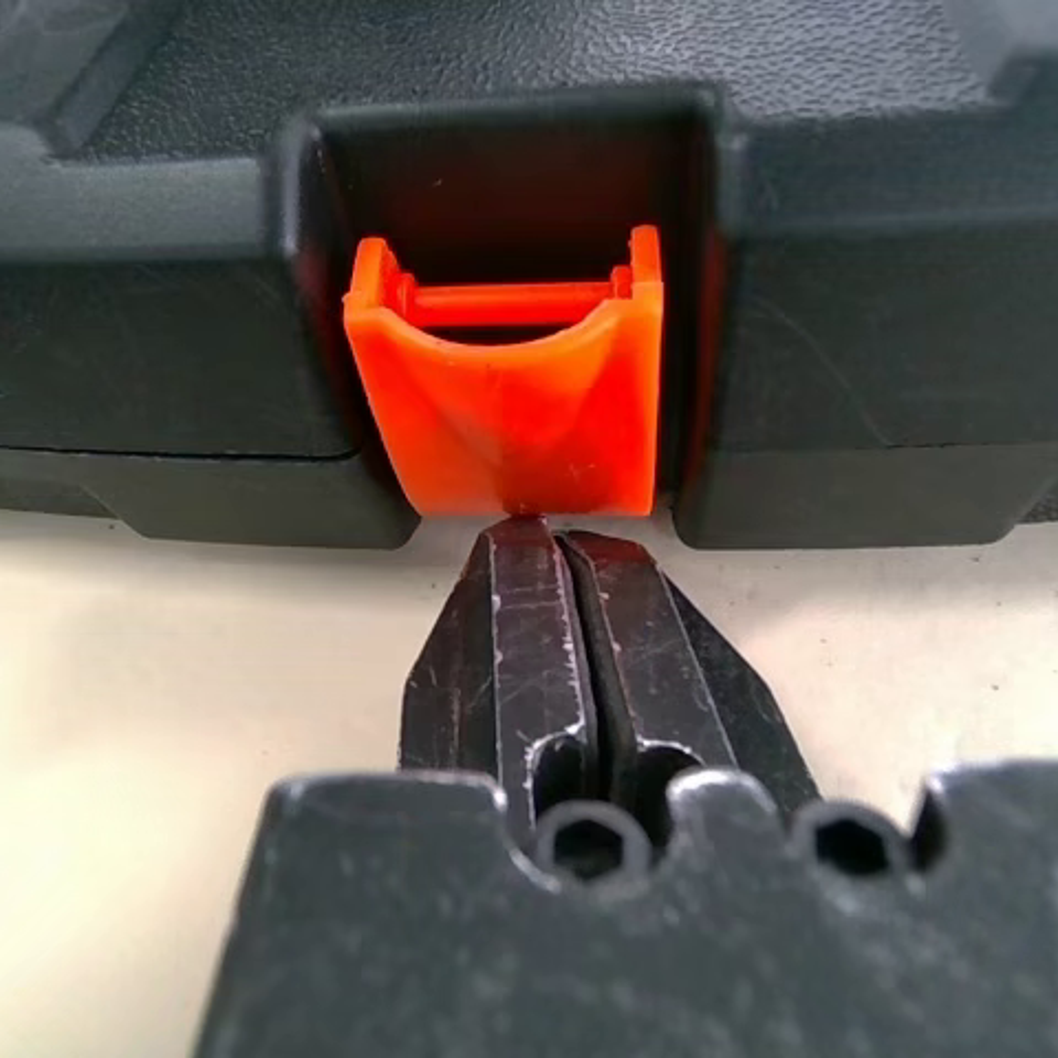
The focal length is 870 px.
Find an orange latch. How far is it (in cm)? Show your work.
Pixel: (499, 395)
Edges: (358, 370), (660, 370)
Apparent size = 660 - 358 = 302 px
True size ≈ 2.6 cm
Depth = focal length × true size / apparent size = 870 × 2.6 / 302 = 7.5 cm
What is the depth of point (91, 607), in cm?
12.8
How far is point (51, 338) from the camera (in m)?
0.08
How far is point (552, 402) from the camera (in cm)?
7.4
